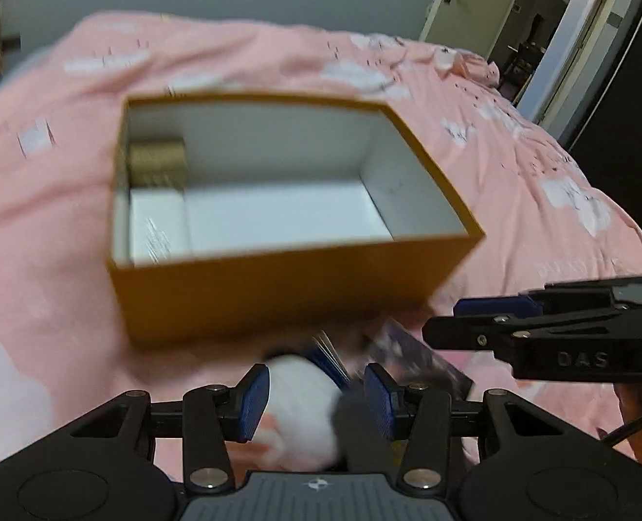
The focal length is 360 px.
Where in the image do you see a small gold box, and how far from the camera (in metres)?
(154,160), 0.319 metres

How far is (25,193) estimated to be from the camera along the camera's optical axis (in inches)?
9.75

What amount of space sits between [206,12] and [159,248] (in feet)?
5.92

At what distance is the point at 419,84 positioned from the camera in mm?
875

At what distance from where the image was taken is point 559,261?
13.93 inches

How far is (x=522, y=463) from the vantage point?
2.18 inches

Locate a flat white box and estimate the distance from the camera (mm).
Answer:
(154, 233), 303 mm

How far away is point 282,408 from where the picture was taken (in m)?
0.20

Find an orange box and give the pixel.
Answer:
(277,292)

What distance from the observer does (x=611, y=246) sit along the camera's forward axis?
425 mm

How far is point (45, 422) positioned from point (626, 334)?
0.26 m

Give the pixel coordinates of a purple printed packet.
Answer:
(412, 355)

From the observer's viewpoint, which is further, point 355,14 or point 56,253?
point 355,14

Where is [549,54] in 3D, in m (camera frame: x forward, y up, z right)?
(2.469, 1.955, 2.114)

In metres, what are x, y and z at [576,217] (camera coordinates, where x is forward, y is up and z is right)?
(0.433, 0.069, 0.373)

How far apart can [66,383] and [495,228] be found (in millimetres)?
452

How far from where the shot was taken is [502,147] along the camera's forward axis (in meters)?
0.75

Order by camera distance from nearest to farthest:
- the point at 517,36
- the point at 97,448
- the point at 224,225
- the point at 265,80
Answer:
the point at 97,448, the point at 224,225, the point at 265,80, the point at 517,36

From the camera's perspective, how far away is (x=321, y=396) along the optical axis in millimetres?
222

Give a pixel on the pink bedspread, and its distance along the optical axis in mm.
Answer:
[24,263], 190 mm

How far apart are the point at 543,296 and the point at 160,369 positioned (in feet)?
0.88

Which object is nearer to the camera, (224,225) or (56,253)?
(56,253)
